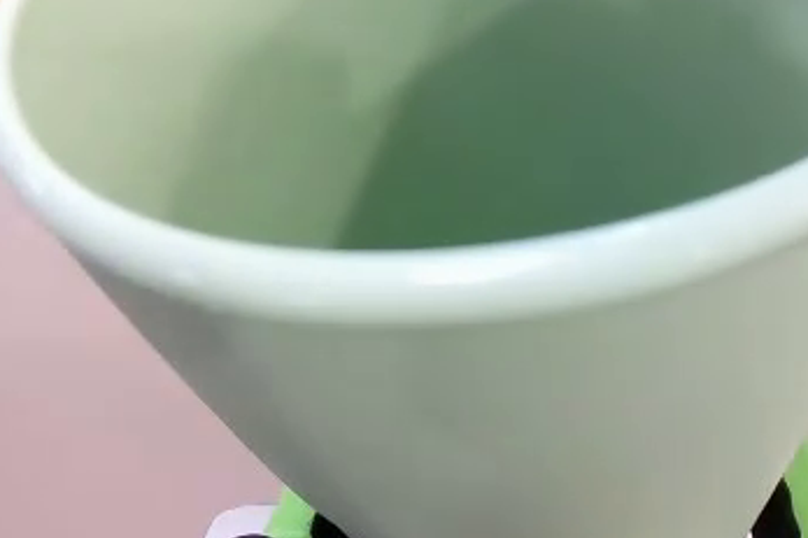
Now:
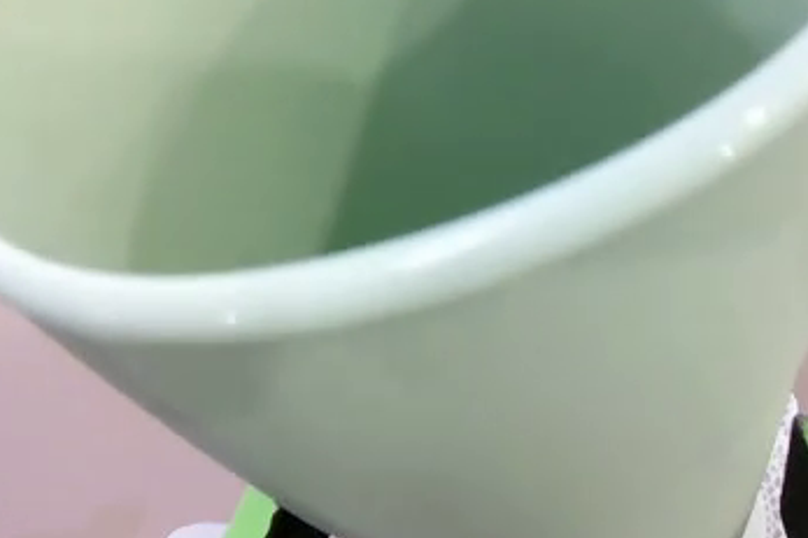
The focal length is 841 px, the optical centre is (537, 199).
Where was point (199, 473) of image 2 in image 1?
out of view
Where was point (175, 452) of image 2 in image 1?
hidden
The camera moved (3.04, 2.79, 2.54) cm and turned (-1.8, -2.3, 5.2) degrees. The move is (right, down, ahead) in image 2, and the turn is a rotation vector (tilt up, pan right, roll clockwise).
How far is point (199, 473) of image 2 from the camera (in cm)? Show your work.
Match in image 1: out of view, so can't triangulate
Depth ≈ 20.8 cm
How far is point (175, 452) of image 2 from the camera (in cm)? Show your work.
Match in image 1: hidden, so can't triangulate
Depth ≈ 21.3 cm
